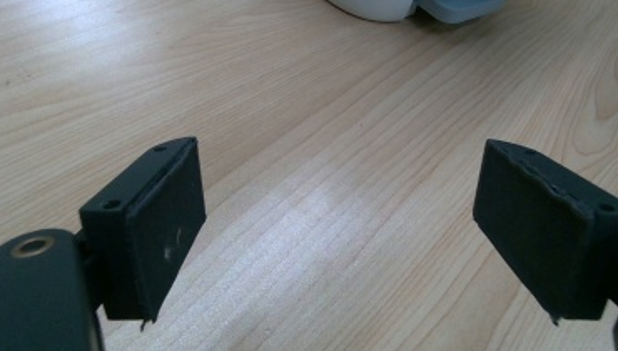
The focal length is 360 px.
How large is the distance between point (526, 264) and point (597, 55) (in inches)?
11.74

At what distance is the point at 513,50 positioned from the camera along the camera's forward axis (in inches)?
10.94

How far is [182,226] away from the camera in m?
0.095

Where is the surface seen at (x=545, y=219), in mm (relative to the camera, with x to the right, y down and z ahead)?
(52, 10, 78)

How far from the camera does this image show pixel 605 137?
0.768 ft

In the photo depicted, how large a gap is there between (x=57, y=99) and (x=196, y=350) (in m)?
0.162

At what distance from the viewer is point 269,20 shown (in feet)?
0.880

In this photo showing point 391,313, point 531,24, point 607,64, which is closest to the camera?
point 391,313

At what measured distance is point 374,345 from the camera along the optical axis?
152 millimetres

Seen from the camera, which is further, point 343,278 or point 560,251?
point 343,278

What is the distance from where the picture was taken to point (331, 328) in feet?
0.506

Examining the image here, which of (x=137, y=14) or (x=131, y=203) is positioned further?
(x=137, y=14)

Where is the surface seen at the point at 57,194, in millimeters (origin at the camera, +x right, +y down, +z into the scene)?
(-121, 9, 176)

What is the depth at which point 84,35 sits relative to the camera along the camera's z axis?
24.0 cm

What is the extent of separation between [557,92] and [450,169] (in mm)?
123

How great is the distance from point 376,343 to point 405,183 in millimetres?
84

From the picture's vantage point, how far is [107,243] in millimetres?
72

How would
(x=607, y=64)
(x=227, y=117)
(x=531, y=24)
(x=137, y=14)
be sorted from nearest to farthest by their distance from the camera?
(x=227, y=117) < (x=137, y=14) < (x=607, y=64) < (x=531, y=24)

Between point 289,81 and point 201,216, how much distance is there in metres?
0.145

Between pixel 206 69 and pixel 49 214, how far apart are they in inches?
4.73

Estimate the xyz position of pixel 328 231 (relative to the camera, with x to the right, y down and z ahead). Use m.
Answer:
(0.010, 0.027, 0.179)

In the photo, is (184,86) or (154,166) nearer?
(154,166)

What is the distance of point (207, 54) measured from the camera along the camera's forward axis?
0.791 feet
